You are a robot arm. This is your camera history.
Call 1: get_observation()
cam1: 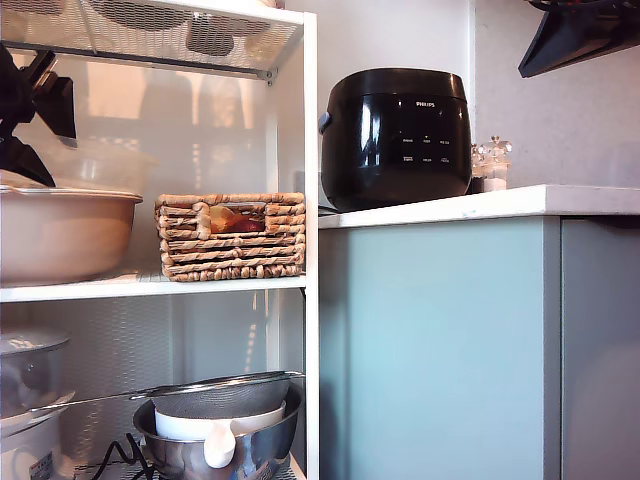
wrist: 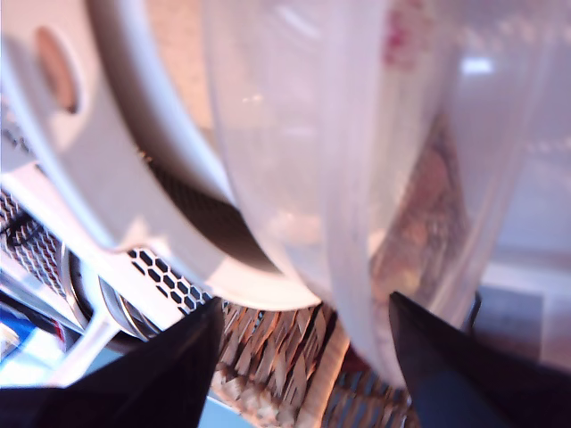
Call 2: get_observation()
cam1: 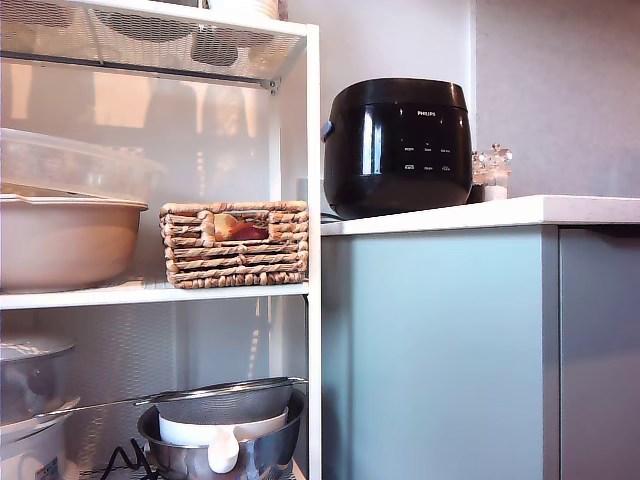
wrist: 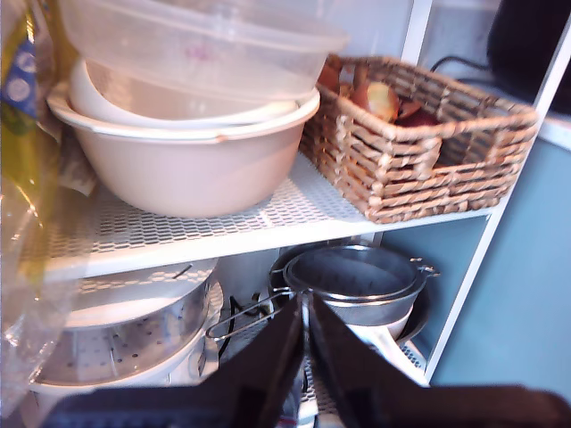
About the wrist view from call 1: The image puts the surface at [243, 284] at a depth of 15 centimetres.
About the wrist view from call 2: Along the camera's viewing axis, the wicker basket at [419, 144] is 37 centimetres out.
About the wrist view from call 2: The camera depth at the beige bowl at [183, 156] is 30 centimetres.
